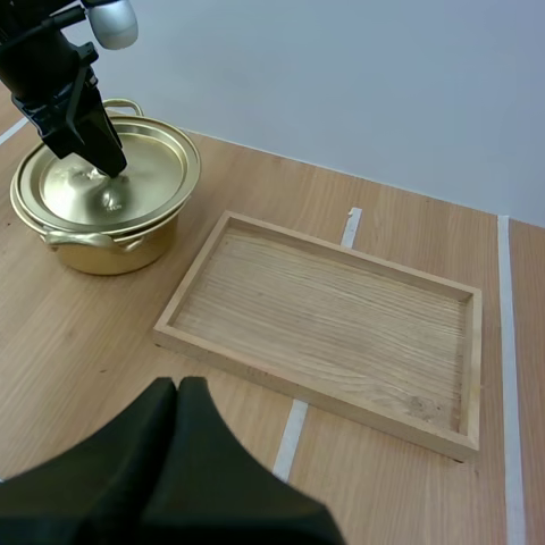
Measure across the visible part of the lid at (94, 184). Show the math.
Real size ~ 17.1 cm
Endpoints: (25, 211), (194, 147)
Size in pixels = sqrt((194 - 25)**2 + (211 - 147)**2) = 181 px
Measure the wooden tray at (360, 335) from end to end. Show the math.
Real size ~ 25.8 cm
Endpoints: (190, 269), (479, 379)
Size in pixels = sqrt((479 - 190)**2 + (379 - 269)**2) = 309 px
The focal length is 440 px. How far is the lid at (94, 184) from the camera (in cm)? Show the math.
Distance from the camera = focal length * real size / size in pixels = 440 * 17.1 / 181 = 41.6 cm
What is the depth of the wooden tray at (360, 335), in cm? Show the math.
Distance from the camera = focal length * real size / size in pixels = 440 * 25.8 / 309 = 36.7 cm
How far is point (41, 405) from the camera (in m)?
0.342
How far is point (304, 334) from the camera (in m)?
0.386
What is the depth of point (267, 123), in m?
0.537
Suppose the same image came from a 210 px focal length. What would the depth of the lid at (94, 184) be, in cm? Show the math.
Distance from the camera = focal length * real size / size in pixels = 210 * 17.1 / 181 = 19.8 cm
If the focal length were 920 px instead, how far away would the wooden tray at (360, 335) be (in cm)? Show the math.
Distance from the camera = focal length * real size / size in pixels = 920 * 25.8 / 309 = 76.8 cm
